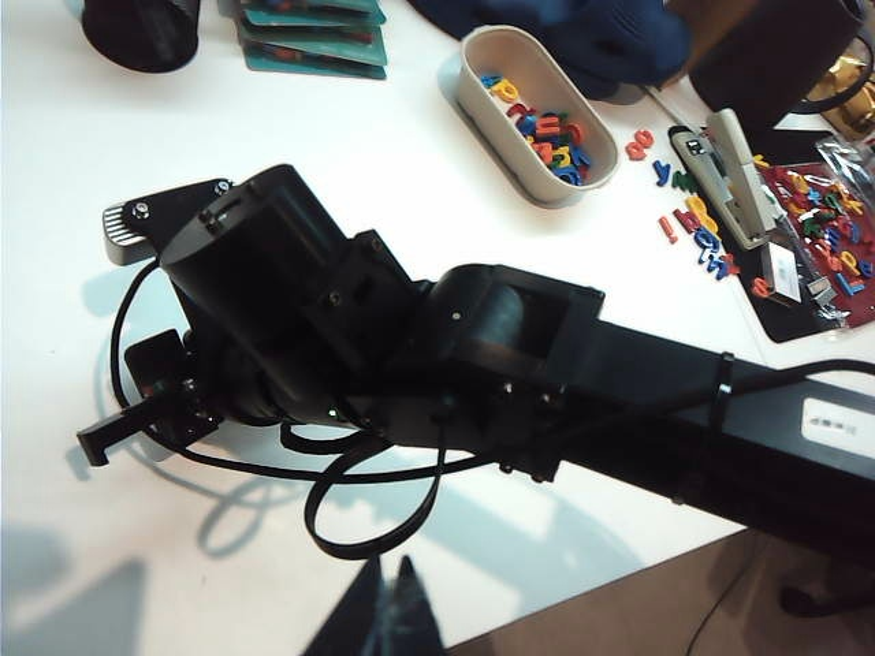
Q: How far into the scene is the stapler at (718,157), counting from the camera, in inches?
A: Maybe 28.7 in.
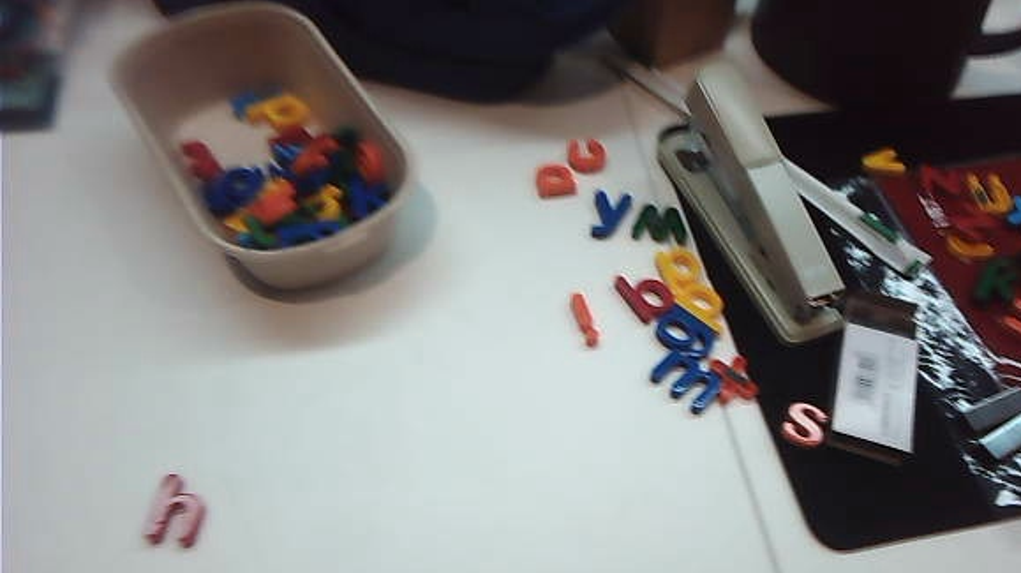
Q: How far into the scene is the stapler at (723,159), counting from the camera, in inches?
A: Maybe 17.4 in.
